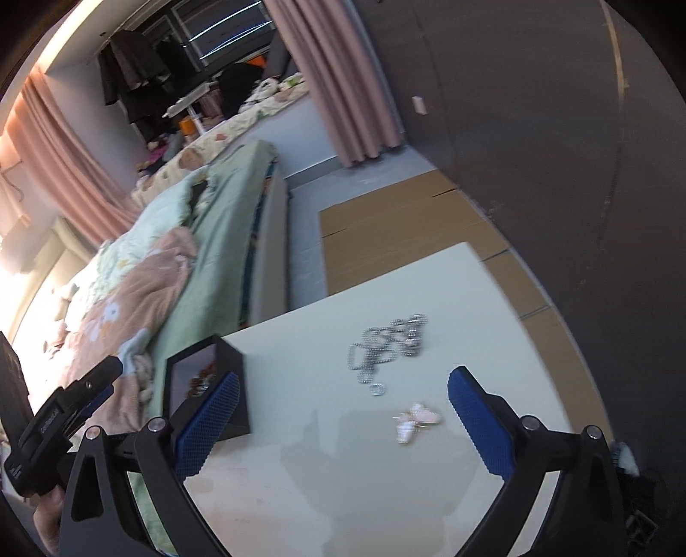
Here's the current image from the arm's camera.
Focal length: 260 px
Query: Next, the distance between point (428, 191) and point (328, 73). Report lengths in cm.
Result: 85.6 centimetres
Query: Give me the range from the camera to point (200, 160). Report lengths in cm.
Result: 140.2 centimetres
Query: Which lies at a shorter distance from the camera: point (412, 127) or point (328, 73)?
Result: point (328, 73)
